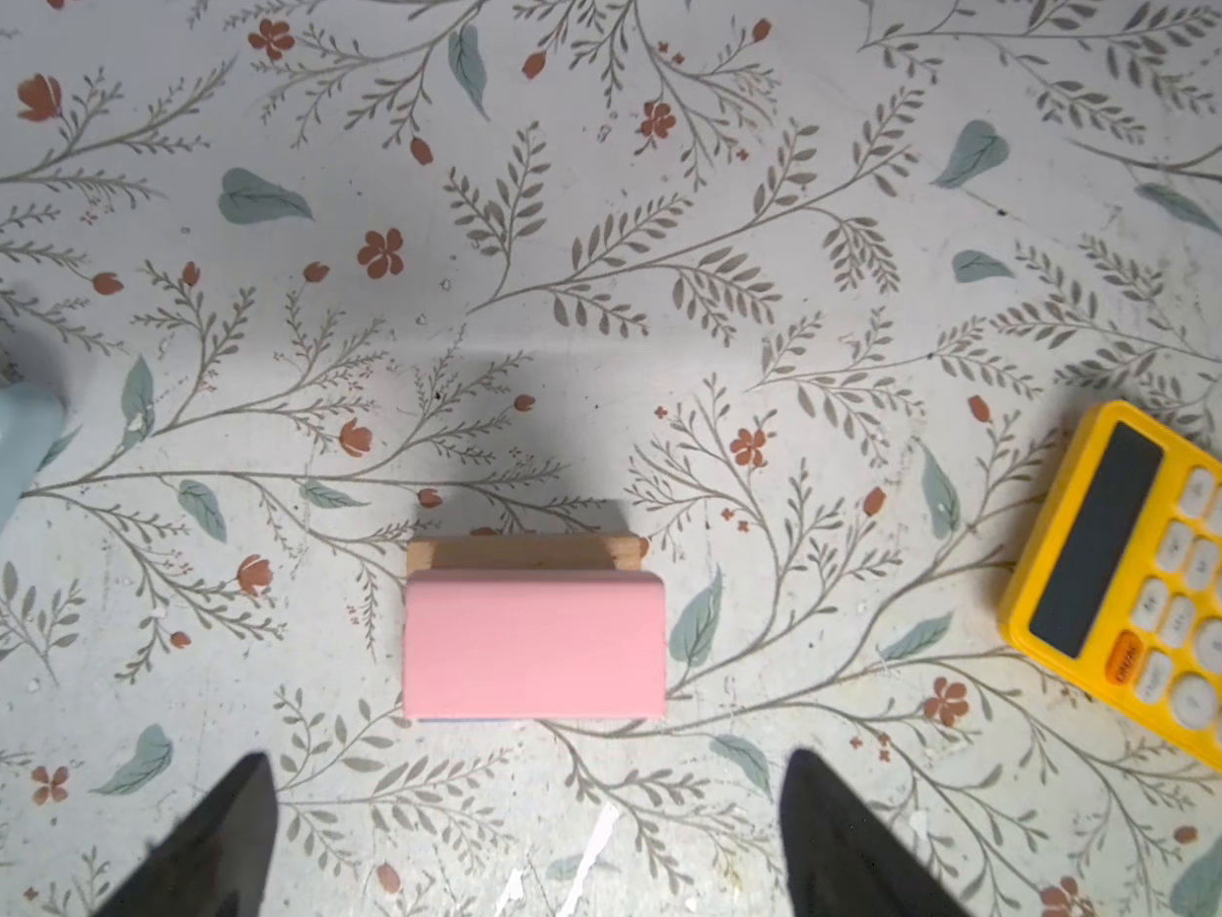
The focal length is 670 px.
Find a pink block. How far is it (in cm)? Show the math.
Location: (533, 644)
Endpoints: (404, 644), (664, 644)
Apparent size = 664 - 404 = 260 px
Real size ≈ 5.9 cm
Depth = focal length × real size / apparent size = 670 × 5.9 / 260 = 15.2 cm
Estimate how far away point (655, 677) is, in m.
0.151
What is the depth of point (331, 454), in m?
0.225
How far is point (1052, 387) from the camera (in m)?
0.239
